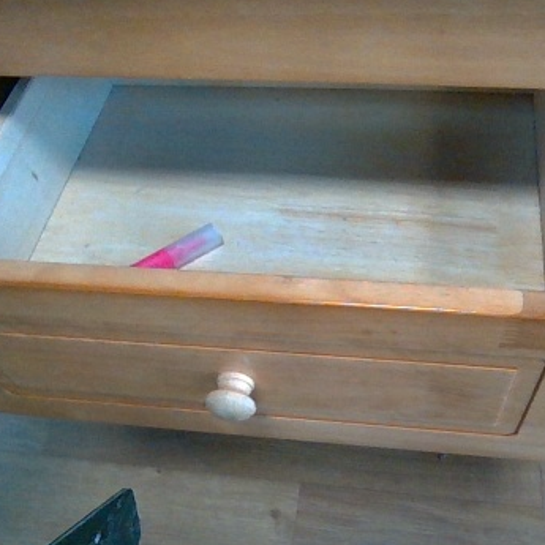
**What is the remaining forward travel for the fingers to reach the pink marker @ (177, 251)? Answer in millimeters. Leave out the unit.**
293

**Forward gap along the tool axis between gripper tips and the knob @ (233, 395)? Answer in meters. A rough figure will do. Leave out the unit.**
0.17

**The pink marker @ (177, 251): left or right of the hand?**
left

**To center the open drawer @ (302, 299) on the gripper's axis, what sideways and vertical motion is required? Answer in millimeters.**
left by 20, down by 33

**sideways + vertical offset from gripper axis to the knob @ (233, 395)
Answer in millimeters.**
left by 55, down by 91

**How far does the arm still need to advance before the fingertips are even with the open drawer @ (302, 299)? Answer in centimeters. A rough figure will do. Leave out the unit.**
15

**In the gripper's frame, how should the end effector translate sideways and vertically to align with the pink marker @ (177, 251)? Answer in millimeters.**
left by 104, down by 64

